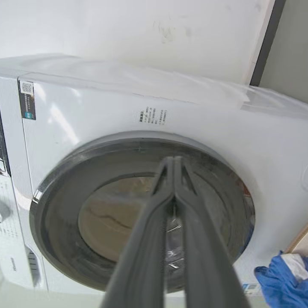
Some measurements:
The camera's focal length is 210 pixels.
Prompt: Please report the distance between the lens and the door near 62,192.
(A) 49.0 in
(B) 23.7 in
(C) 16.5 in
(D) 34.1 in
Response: (C) 16.5 in

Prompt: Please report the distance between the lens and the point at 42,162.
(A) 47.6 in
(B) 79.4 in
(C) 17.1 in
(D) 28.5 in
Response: (C) 17.1 in

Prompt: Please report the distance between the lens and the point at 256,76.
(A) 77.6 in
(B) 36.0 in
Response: (B) 36.0 in

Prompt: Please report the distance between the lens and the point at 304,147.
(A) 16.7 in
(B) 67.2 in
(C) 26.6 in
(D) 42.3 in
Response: (A) 16.7 in

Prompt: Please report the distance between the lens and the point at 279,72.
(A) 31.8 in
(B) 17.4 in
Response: (A) 31.8 in

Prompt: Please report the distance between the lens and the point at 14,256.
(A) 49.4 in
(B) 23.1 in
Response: (B) 23.1 in

